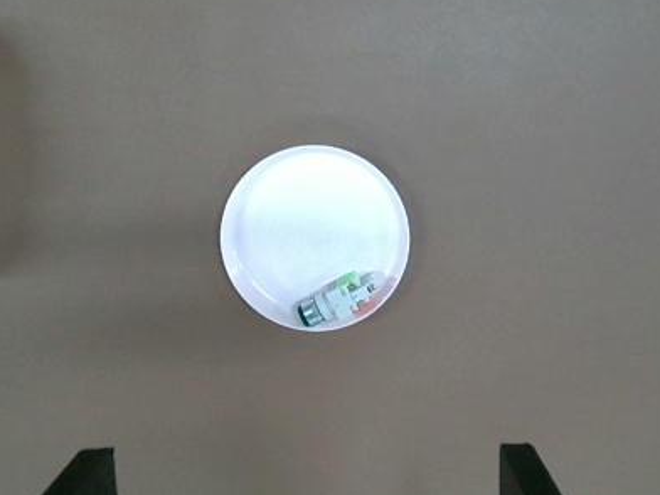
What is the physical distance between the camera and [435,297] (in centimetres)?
66.1

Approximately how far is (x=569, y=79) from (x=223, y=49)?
33.4 cm

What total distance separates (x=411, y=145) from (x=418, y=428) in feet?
0.971

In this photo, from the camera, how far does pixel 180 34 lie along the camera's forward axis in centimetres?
61.9

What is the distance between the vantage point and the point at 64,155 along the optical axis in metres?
0.647

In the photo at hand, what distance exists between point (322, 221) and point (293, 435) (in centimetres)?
23.2

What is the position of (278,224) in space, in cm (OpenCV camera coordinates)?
(-5.0, -2.3, 65.0)

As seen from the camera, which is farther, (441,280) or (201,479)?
(201,479)

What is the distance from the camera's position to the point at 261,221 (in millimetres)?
649

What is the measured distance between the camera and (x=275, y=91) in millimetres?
626

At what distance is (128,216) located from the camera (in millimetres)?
657

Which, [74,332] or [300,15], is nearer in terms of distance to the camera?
[300,15]

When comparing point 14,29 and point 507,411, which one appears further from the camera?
point 507,411

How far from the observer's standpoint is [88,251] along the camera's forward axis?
66.5 centimetres

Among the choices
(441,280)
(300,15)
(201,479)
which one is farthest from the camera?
(201,479)

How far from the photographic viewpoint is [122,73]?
2.061 feet

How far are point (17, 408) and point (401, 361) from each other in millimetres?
408

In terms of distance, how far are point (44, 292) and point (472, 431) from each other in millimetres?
466

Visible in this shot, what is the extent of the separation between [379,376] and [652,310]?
0.287 meters

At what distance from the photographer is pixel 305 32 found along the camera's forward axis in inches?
24.16

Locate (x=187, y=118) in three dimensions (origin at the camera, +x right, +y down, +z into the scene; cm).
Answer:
(-13.8, -12.6, 63.5)

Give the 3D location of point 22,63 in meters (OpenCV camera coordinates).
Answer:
(-0.297, -0.179, 0.630)

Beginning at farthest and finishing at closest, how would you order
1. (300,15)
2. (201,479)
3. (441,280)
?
(201,479)
(441,280)
(300,15)
